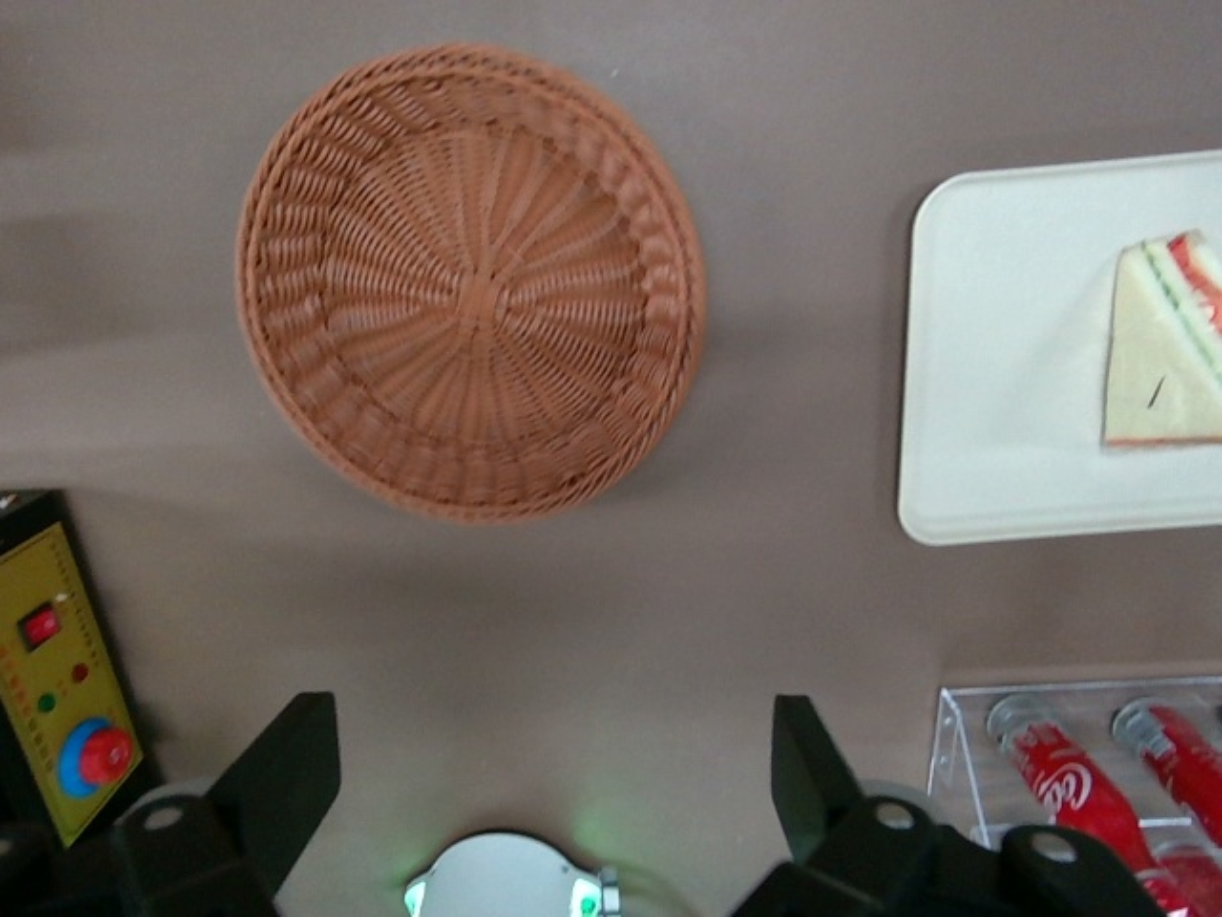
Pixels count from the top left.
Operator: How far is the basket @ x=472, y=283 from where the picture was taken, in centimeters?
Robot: 49.7 cm.
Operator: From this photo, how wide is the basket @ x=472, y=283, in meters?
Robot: 0.289 m.
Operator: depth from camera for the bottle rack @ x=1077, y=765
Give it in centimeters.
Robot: 54.0 cm.
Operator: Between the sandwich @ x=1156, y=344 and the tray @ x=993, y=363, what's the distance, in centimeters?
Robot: 11.2 cm.
